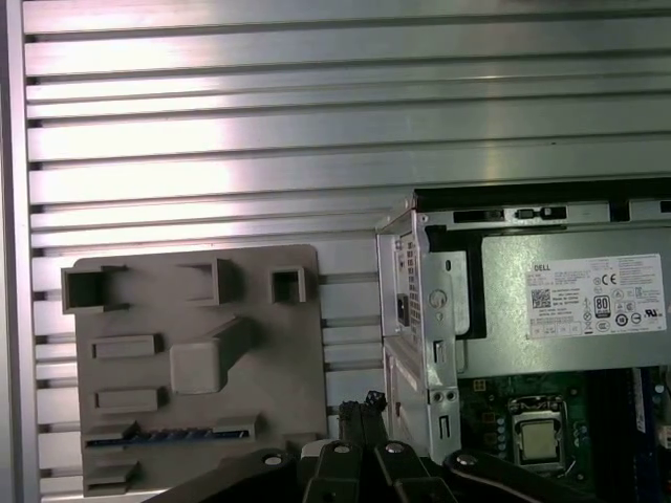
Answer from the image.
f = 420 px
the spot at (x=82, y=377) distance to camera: 0.366 m.
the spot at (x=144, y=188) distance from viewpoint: 0.381 m.
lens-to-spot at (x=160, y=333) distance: 0.369 m.
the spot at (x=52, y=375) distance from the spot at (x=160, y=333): 0.109 m.
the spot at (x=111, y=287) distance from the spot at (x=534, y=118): 0.421 m.
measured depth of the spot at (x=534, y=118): 0.390 m.
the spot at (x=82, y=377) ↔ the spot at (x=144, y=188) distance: 0.179 m.
